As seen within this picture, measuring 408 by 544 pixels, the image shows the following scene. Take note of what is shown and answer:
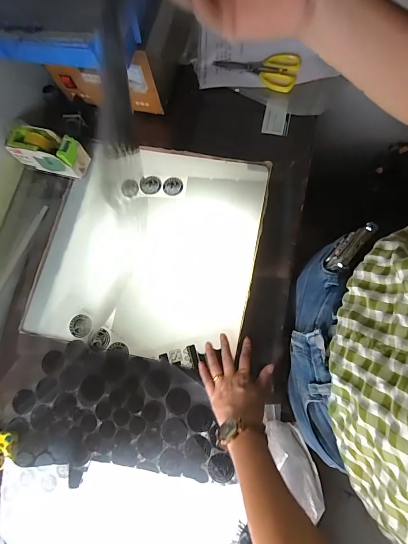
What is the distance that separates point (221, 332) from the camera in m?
0.584

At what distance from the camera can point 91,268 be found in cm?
61.7

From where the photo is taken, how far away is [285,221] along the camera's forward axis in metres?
0.626

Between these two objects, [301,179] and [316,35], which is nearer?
[316,35]

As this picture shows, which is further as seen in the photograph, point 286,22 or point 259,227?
point 259,227

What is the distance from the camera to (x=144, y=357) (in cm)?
56.7

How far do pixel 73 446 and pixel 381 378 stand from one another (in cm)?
51.5

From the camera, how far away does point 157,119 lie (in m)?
0.702

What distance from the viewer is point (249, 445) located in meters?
0.390

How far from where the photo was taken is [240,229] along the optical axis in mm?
630

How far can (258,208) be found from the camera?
0.627 meters

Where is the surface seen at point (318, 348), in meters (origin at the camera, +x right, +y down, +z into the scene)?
(0.138, 0.092, 0.386)

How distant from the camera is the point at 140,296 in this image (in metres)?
0.601

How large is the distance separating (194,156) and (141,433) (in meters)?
0.539

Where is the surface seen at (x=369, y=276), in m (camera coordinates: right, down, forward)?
(0.150, 0.004, 0.288)

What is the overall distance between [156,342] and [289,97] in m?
0.570

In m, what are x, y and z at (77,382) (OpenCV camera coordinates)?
(-0.226, 0.199, 0.570)

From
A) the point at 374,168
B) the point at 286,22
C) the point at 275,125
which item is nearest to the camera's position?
the point at 286,22

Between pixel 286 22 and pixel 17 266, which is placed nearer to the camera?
pixel 286 22

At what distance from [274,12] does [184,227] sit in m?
0.428

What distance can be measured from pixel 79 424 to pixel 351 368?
47.9 cm

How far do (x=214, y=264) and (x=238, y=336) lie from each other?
147 mm

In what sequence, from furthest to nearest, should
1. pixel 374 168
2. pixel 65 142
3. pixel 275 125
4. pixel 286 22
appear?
1. pixel 374 168
2. pixel 275 125
3. pixel 65 142
4. pixel 286 22
